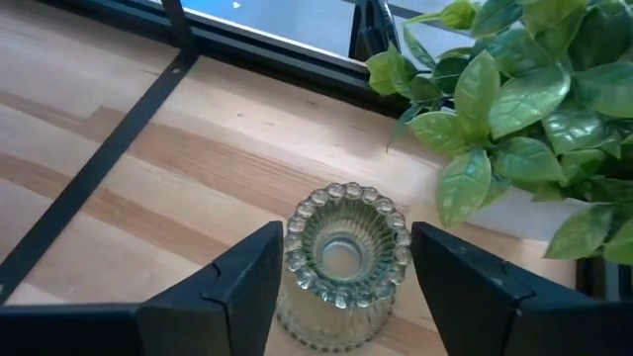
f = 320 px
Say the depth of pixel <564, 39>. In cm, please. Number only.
9.2
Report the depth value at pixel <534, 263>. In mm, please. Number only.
189
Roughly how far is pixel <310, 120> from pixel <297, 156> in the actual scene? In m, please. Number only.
0.031
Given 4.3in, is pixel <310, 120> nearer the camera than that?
No
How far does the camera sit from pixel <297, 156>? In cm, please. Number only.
21.5
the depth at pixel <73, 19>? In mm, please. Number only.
264
